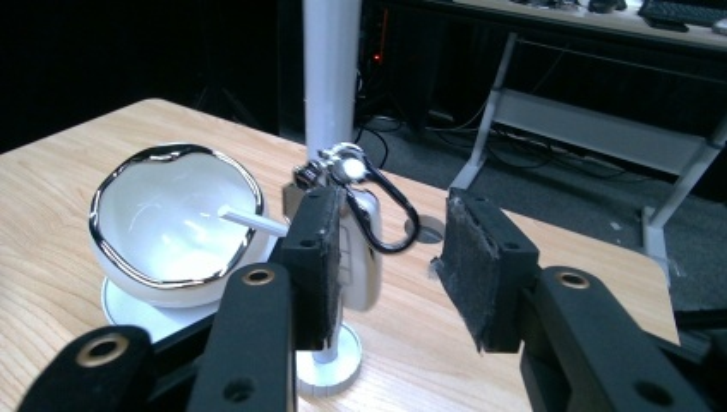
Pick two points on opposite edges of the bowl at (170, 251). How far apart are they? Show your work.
Physical size ≈ 12.4 cm
Opposite edges: (179, 145), (179, 306)
Size in the image = 306 − 145 = 161 px
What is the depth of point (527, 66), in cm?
162.5
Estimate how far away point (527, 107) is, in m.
1.482
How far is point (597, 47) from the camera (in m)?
0.889
